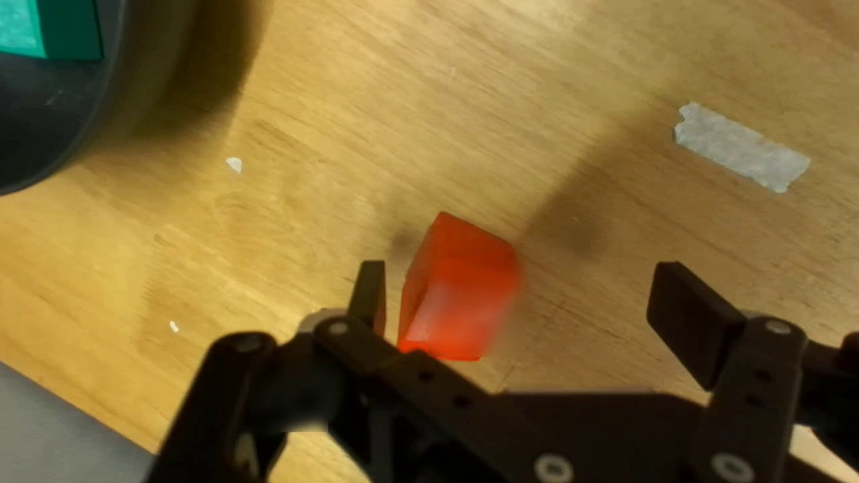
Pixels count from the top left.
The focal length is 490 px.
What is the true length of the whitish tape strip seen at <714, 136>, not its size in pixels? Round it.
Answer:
4 cm
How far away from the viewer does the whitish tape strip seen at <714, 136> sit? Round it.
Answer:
15 cm
